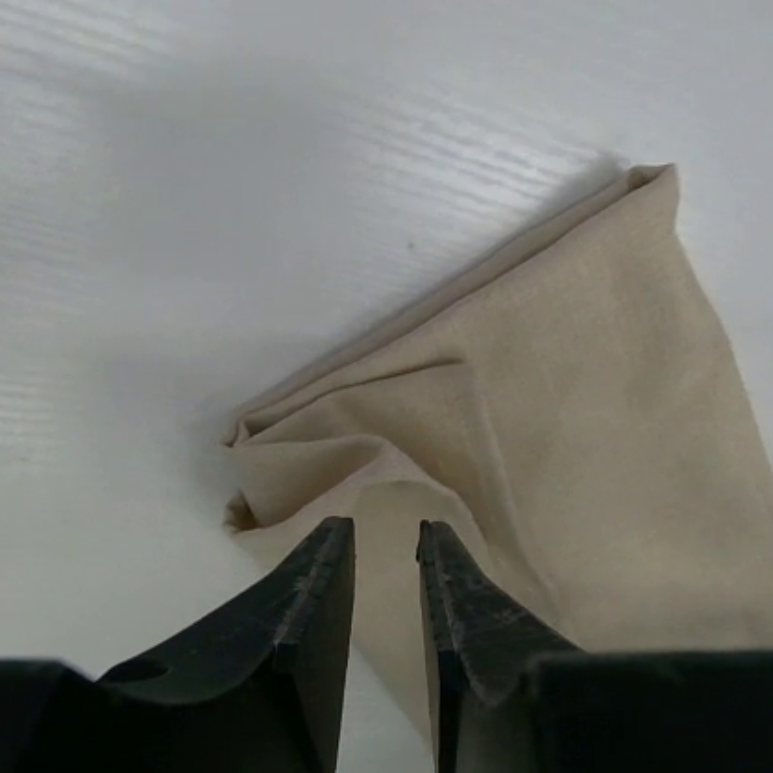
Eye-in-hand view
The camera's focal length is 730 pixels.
Tell me whether the cloth seen at (553, 405) is left or right of the end effector.
right
What's the approach-axis offset to the cloth seen at (553, 405) from the fingertips? (Unit: mm)
95
